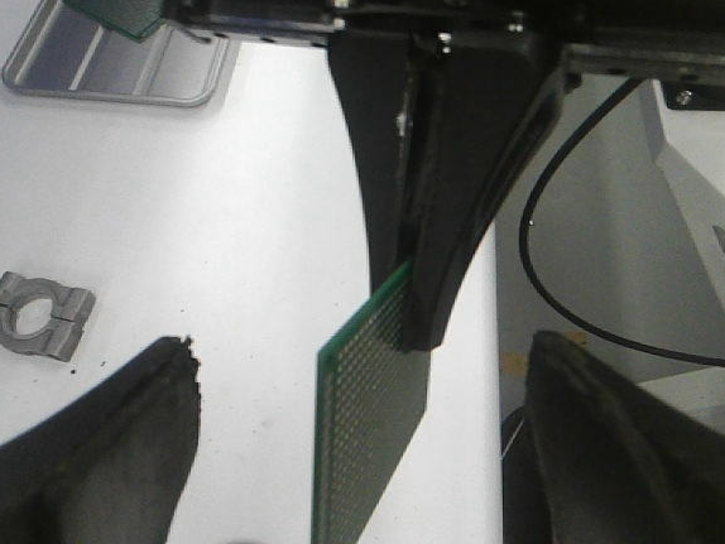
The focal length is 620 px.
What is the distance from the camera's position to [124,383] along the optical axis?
0.09 m

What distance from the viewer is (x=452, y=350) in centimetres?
32.3

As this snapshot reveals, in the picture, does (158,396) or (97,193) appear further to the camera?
(97,193)

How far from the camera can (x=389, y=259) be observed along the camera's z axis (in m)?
0.14

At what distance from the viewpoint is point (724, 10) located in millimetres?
127

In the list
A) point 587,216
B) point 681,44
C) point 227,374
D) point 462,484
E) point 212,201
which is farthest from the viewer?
point 587,216

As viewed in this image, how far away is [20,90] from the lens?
40.5 centimetres

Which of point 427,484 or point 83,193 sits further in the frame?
point 83,193

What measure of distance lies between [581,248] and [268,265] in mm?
953

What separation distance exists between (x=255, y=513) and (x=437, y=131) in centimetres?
21.7

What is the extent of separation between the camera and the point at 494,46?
0.12 m

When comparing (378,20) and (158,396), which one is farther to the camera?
(378,20)

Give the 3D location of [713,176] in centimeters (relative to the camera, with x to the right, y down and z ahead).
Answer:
(21.3, -5.9, 38.0)

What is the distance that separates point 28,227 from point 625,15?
343mm

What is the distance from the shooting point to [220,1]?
0.15m

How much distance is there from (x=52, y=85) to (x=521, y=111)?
386 millimetres

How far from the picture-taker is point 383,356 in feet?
0.44

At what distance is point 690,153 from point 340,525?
13.60 inches

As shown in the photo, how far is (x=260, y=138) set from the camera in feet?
1.28

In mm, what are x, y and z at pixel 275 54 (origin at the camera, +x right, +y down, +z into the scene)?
(-61, -153, 427)

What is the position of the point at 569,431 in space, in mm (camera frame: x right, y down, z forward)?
(32, 25, 100)

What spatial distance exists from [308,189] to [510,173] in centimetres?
22.5

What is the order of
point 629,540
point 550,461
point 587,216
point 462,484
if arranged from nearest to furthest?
point 629,540
point 550,461
point 462,484
point 587,216
